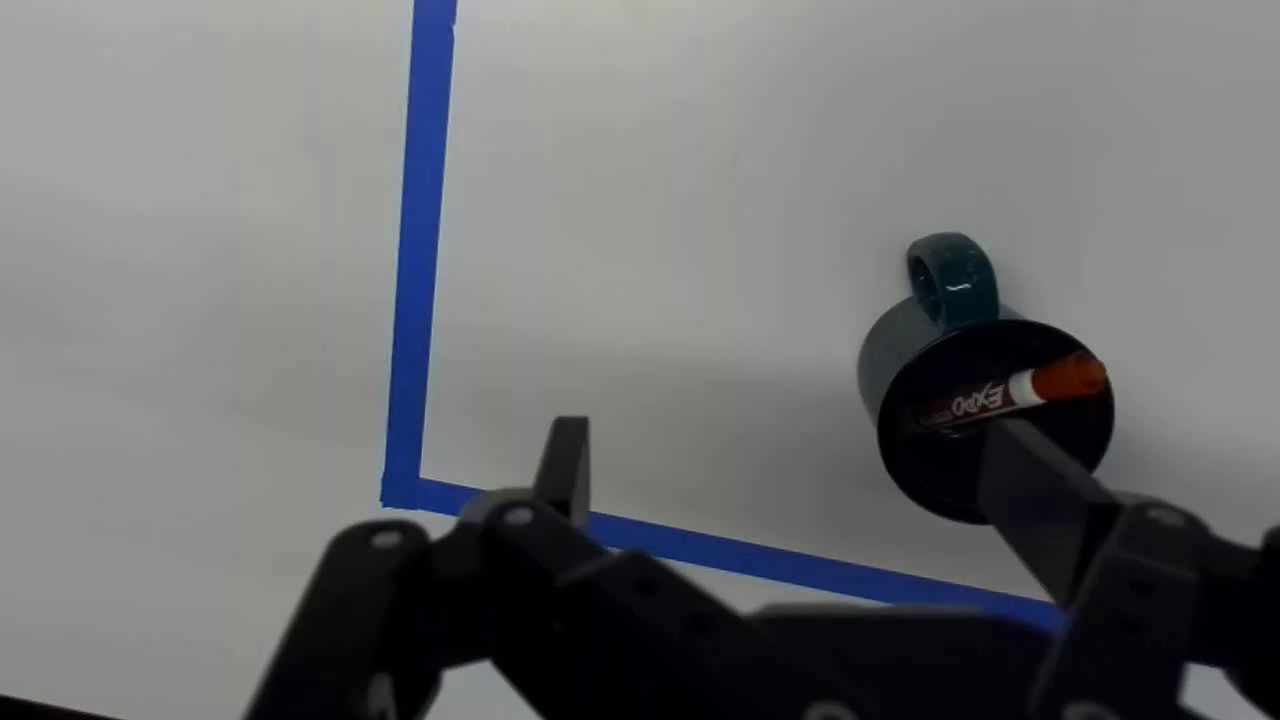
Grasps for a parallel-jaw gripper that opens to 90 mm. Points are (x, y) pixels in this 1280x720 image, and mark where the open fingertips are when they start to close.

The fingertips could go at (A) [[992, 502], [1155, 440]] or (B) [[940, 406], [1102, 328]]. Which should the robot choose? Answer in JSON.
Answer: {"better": "B", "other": "misses"}

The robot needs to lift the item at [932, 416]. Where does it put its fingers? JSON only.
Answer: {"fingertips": [[848, 353], [986, 439]]}

